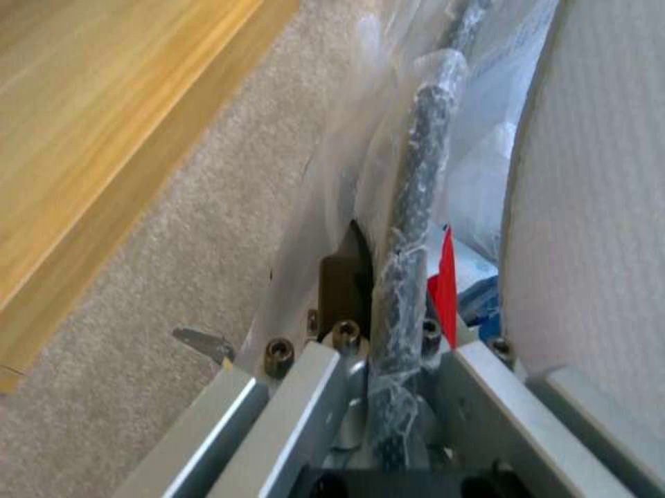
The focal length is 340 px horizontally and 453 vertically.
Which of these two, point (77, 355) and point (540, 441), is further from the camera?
point (77, 355)

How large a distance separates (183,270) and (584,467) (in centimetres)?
43.3

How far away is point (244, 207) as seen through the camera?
1.561 feet

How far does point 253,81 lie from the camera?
0.548 meters

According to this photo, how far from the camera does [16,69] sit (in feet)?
1.144

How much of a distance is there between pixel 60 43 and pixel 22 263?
198 mm

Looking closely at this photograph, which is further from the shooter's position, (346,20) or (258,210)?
(346,20)

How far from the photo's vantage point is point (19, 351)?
0.328m

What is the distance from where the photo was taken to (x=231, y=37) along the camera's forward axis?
444 millimetres

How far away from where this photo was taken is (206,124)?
48.8 centimetres

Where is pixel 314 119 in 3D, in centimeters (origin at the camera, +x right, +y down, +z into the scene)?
(-2.6, -16.4, 55.7)

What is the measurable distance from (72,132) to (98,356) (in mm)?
182

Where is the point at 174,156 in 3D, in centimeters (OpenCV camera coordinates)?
(-20.5, -9.4, 44.2)

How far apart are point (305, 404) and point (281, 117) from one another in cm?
50.5

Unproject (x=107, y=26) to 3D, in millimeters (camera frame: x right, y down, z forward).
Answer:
(-262, -199, 393)

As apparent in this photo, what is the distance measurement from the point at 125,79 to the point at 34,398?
0.273 m

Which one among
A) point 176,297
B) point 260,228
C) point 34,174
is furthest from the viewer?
point 260,228

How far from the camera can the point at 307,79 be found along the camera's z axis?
0.582 meters

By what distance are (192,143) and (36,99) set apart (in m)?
0.170

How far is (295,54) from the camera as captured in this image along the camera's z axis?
59.2 cm

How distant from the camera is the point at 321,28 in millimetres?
632

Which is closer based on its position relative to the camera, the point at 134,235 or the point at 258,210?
the point at 134,235

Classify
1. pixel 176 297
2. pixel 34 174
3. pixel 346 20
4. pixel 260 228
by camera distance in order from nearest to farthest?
pixel 34 174 → pixel 176 297 → pixel 260 228 → pixel 346 20
